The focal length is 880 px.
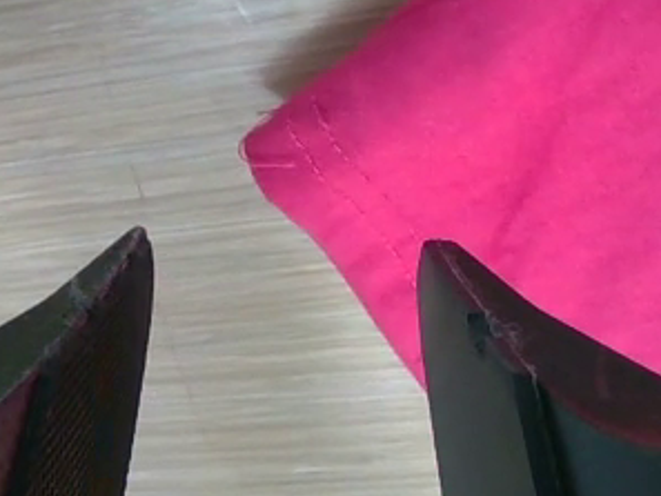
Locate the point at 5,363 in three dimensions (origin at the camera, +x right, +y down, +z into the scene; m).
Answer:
(-0.033, 0.012, 0.091)

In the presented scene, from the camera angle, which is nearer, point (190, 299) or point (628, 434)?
point (628, 434)

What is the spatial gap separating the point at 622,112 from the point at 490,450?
0.107 metres

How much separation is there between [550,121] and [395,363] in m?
0.096

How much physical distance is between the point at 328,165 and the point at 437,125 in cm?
2.5

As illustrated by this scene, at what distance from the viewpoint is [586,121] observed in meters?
0.185

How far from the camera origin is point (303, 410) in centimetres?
27.7

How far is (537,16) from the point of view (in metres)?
0.166

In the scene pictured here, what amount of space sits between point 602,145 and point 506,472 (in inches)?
4.53

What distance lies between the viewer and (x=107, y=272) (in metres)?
0.124

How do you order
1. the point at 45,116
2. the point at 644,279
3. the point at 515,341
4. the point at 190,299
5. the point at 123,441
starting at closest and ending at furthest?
the point at 515,341
the point at 123,441
the point at 45,116
the point at 644,279
the point at 190,299

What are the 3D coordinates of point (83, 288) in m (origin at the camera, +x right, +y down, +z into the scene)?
(-0.033, 0.005, 0.117)

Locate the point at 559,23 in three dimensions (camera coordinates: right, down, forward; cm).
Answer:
(4.5, -4.4, 16.7)

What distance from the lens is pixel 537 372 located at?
90 millimetres

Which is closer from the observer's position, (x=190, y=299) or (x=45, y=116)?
(x=45, y=116)

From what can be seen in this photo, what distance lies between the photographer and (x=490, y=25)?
16.7 cm

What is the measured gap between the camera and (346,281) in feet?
0.749

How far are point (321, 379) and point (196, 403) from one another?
0.043 meters

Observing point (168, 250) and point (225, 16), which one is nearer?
point (225, 16)

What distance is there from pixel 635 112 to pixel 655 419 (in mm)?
122

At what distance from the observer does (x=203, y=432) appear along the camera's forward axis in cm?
29.0

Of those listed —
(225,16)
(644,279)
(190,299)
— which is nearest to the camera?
(225,16)

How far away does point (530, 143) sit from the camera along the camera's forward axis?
191 millimetres
